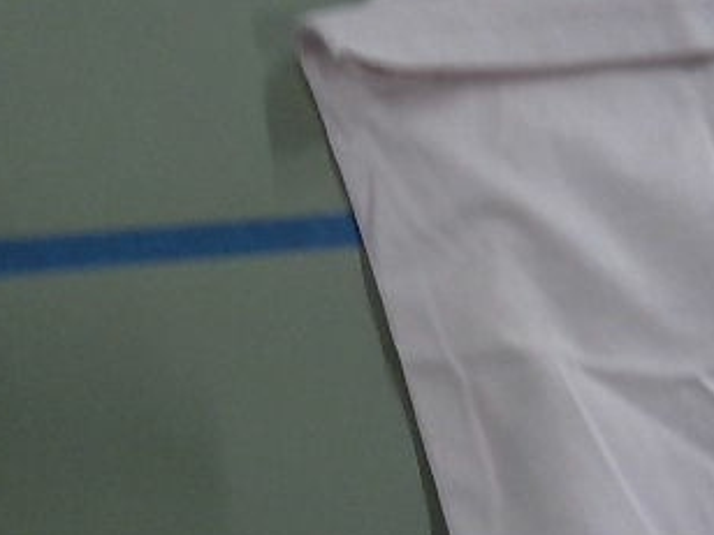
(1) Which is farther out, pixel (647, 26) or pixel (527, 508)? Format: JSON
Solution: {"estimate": "pixel (647, 26)"}
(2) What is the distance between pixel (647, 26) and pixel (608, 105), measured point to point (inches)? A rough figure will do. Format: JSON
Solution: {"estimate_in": 1}
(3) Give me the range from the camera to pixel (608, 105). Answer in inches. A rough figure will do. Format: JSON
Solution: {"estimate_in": 12}
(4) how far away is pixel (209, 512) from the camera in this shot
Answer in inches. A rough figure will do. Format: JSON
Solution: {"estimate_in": 10}
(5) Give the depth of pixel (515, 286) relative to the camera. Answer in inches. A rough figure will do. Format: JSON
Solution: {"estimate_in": 11}
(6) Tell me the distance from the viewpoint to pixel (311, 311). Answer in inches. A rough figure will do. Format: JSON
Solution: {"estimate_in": 11}
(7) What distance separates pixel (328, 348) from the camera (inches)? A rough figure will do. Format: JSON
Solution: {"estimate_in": 11}
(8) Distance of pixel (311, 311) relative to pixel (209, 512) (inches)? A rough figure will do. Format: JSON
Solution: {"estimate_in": 2}
